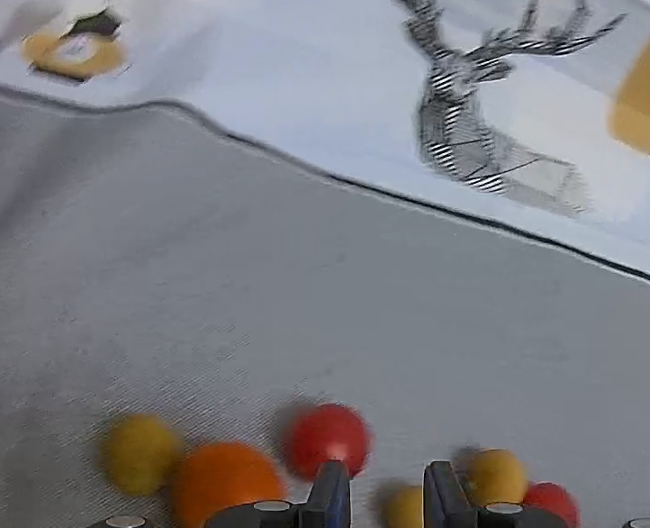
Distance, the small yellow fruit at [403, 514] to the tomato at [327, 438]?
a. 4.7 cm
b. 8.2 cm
a
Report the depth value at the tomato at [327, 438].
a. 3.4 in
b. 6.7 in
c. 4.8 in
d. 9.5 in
d
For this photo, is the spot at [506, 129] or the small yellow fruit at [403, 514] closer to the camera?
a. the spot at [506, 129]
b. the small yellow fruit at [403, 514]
b
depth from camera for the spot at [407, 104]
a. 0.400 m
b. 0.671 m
a
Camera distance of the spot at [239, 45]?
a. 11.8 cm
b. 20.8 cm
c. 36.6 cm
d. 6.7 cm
c
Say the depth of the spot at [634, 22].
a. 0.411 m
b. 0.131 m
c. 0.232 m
a
